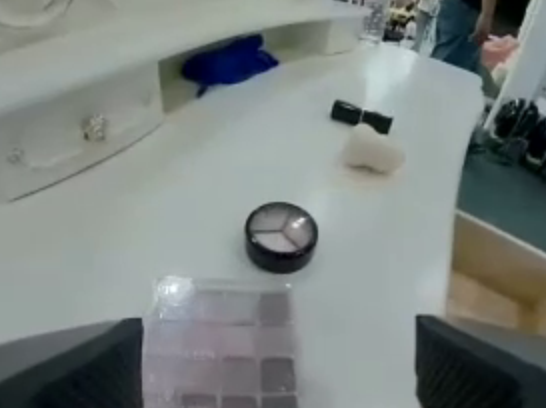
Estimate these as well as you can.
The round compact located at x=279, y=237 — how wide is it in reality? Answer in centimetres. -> 4.7
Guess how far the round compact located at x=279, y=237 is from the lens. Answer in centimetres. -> 19.2
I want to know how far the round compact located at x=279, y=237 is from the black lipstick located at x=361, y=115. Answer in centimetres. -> 21.4
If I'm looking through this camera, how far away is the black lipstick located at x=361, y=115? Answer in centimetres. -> 34.8
